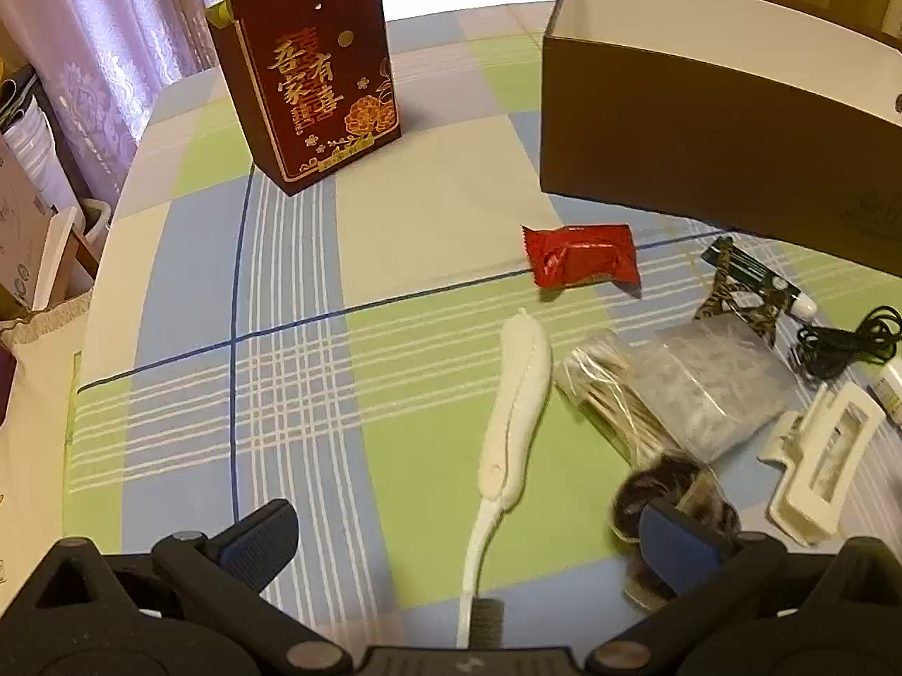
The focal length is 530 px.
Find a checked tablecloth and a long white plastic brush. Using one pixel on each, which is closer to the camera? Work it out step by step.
Checked tablecloth: at (412, 209), depth ≈ 34.2 cm
Long white plastic brush: at (514, 414), depth ≈ 24.4 cm
Depths: 24.4 < 34.2
Closer: long white plastic brush
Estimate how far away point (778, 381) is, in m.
0.22
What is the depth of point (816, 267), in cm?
30.0
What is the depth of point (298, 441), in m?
0.26
